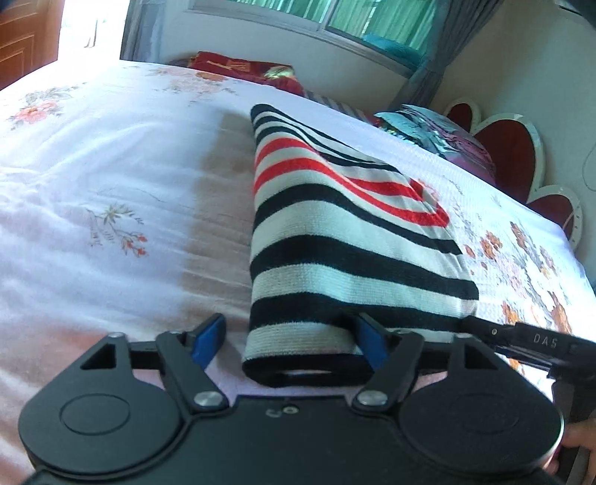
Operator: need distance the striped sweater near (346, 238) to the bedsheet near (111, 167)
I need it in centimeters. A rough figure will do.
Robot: 20 cm
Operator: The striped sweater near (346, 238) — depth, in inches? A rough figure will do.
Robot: 7 in
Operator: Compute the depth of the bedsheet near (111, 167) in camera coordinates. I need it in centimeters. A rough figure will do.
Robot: 19 cm
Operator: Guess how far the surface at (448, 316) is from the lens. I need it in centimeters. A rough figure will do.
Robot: 19 cm
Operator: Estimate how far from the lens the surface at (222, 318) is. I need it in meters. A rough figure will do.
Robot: 0.13 m
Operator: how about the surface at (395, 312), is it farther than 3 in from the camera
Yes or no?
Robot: Yes
